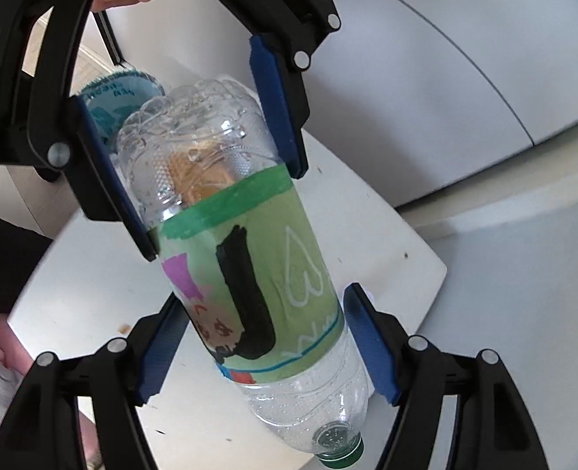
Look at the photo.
distance the surface at (306, 316) and the surface at (455, 324)
(Unit: cm) Just the number.

17.0

distance the surface at (354, 153) and the surface at (365, 106)
(Unit: cm) Just the number.

10.2

distance the surface at (432, 37) and the surface at (480, 159)
(Unit: cm) Just the number.

14.0

Determine whether the surface at (437, 169) or the surface at (306, 316) is closer to the camera.

surface at (306, 316)

